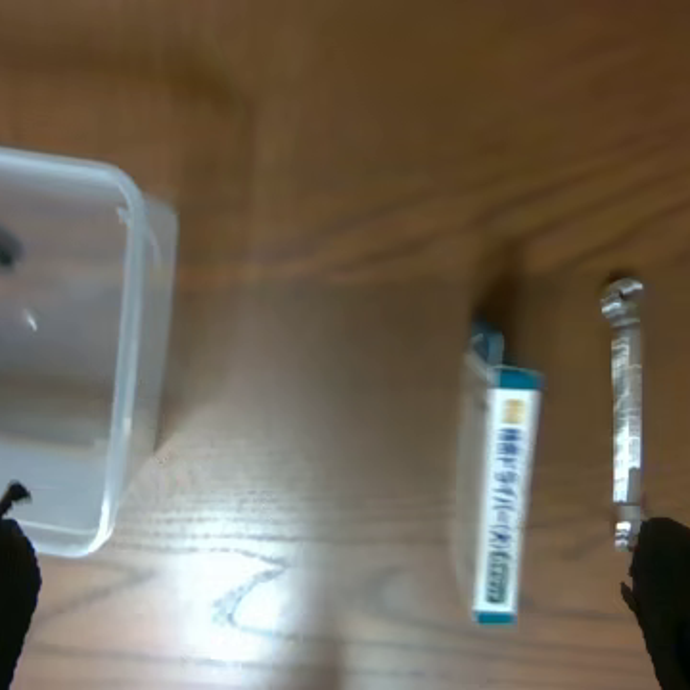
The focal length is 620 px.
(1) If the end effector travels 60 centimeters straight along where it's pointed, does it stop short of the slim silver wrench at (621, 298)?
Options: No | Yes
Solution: No
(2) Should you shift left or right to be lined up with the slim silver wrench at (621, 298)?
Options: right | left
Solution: right
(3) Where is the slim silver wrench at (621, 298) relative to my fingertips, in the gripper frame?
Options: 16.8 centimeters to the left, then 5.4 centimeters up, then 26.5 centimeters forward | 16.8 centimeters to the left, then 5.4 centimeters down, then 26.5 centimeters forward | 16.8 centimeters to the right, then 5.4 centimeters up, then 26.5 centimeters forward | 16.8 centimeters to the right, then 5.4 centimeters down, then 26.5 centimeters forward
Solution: 16.8 centimeters to the right, then 5.4 centimeters down, then 26.5 centimeters forward
